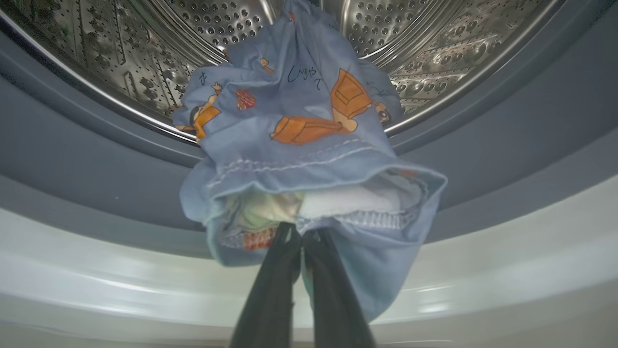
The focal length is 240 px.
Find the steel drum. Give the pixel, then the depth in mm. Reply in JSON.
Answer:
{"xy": [434, 48], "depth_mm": 344}

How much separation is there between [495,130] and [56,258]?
25.0cm

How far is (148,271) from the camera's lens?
5.96 inches

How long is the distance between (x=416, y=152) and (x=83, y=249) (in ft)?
0.65

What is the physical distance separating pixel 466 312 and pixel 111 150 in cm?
23.5

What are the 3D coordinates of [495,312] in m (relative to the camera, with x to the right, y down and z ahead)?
(0.116, 0.089, 0.140)

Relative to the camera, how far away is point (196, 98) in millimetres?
169

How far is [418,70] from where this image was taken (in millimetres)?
356

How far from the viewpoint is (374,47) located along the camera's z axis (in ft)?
1.25

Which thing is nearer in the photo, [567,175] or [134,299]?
[567,175]

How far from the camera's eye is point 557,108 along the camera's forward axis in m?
0.08

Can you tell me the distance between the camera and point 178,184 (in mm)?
134

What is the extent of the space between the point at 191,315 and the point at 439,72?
1.293 ft

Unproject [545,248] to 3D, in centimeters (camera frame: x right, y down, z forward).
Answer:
(12.1, 4.0, 11.4)

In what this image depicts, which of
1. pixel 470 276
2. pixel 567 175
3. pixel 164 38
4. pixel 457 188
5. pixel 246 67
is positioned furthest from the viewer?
pixel 164 38

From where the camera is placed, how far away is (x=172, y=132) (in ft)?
0.53

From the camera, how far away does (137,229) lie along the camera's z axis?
4.49 inches

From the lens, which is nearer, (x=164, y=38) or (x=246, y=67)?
(x=246, y=67)
